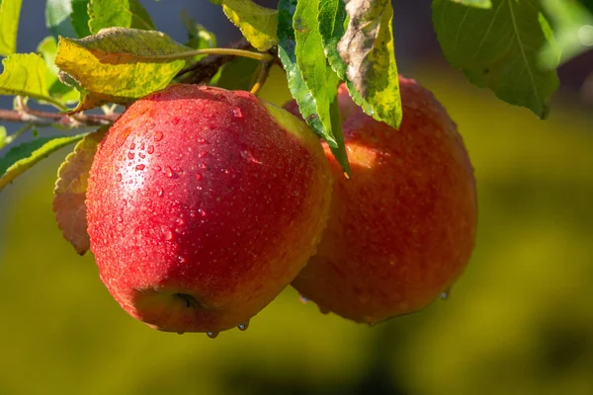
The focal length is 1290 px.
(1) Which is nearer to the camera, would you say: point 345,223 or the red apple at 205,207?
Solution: The red apple at 205,207
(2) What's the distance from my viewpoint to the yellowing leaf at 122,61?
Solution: 15.1 inches
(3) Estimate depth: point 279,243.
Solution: 14.7 inches
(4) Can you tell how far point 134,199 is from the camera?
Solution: 14.5 inches
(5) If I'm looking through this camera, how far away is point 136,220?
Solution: 14.5 inches
